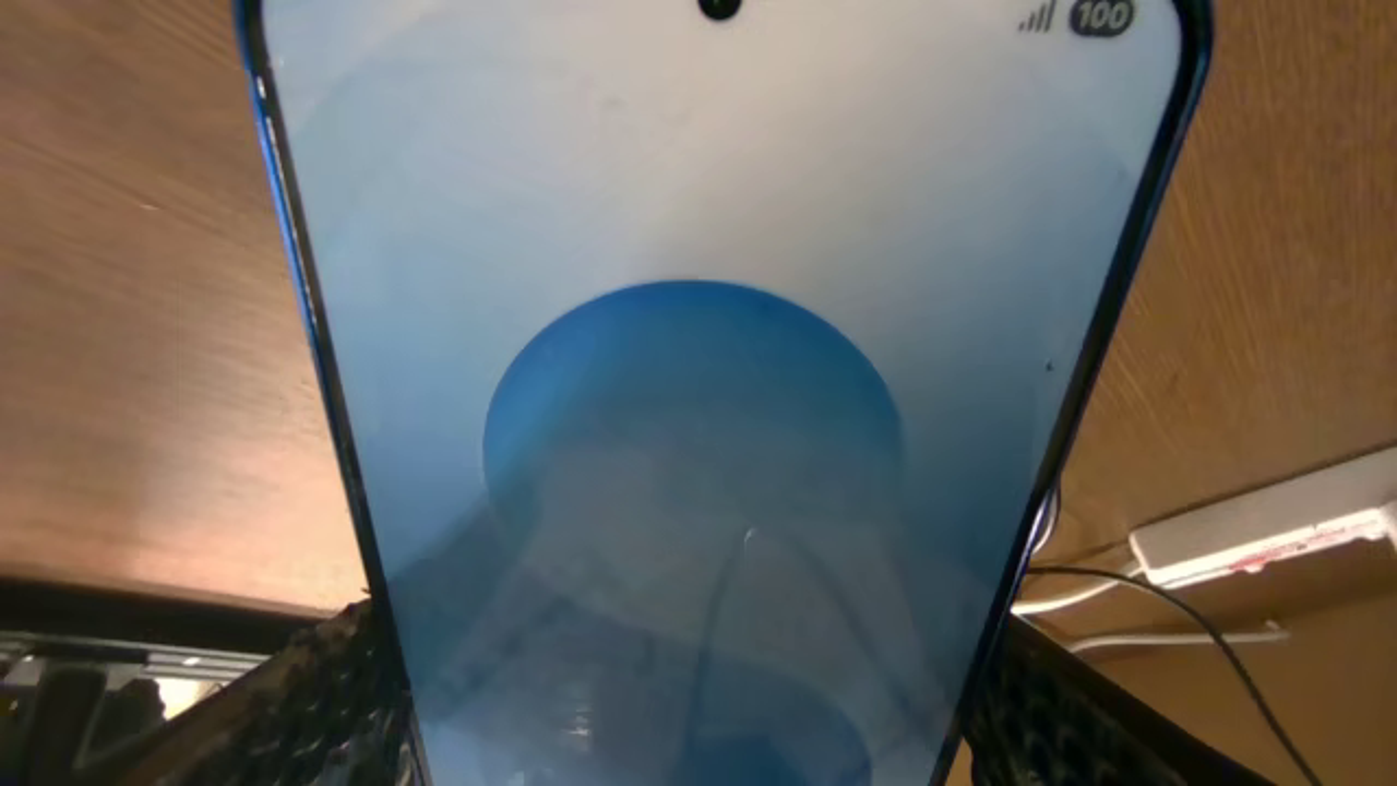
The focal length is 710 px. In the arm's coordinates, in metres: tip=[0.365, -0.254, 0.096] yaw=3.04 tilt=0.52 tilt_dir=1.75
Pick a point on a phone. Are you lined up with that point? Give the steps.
Phone: pixel (714, 241)
Going straight down, the gripper lands at: (692, 645)
Error right in the picture ≈ 0.005 m
Error up in the picture ≈ 0.054 m
Picture right, in the arm's axes = (cos(yaw), sin(yaw)) = (cos(3.04), sin(3.04)) = (-0.995, 0.101)
Picture up, in the arm's axes = (-sin(yaw), cos(yaw)) = (-0.101, -0.995)
Move = error right · picture right + error up · picture up = 0.005 · (-0.995, 0.101) + 0.054 · (-0.101, -0.995) = (-0.010, -0.053) m
Goal = tip + move = (0.365, -0.254) + (-0.010, -0.053) = (0.355, -0.307) m
Distance to move = √((-0.010)² + (-0.053)²) = 0.054 m
Lined up (within 0.02 m)? 0.054 ≥ 0.02, so no
